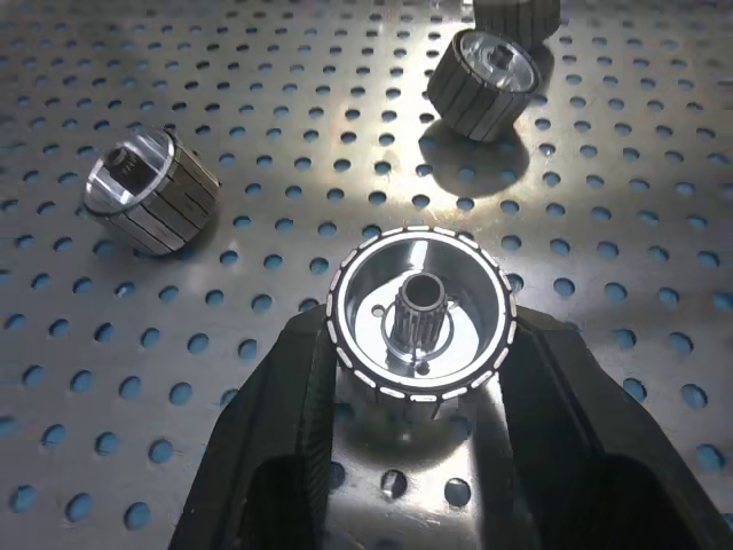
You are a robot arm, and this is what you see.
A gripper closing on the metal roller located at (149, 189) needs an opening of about 1.4 inches.
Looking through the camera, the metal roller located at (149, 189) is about 5.0 inches away.
